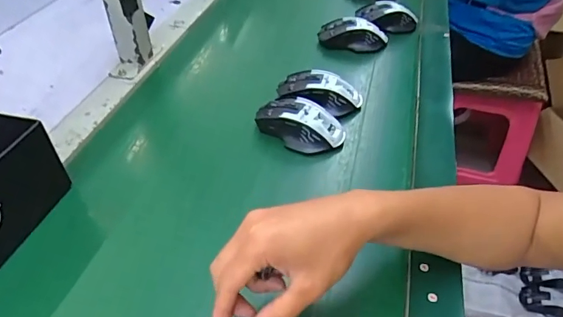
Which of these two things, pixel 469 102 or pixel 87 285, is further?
pixel 469 102

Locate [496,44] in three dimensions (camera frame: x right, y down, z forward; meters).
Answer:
(0.534, -0.283, 1.058)

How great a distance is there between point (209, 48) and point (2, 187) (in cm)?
46.6

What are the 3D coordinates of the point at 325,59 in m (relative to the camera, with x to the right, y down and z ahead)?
(0.073, -0.161, 0.713)

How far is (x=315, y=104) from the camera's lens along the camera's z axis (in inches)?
22.07

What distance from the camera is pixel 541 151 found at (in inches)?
50.50

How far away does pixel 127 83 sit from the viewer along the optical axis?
2.178 feet

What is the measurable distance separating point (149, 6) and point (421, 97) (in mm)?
557

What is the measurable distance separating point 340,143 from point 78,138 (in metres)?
0.33

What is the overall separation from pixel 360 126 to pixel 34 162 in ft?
1.24

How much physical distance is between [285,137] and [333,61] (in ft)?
0.73

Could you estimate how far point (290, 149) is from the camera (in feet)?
1.78

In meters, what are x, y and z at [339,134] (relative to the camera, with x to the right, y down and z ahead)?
(0.073, -0.030, 0.546)

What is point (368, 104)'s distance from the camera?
622 mm

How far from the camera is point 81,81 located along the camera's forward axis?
0.67 meters

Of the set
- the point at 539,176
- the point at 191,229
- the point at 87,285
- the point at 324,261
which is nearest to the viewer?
the point at 324,261

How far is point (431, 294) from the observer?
392 millimetres

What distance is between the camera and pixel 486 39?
1.06 m

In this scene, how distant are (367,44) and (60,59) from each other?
0.49m

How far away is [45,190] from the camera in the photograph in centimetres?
47.7

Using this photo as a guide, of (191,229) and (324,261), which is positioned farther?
(191,229)

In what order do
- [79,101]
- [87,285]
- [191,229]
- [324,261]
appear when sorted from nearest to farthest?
[324,261], [87,285], [191,229], [79,101]

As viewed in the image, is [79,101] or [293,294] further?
[79,101]
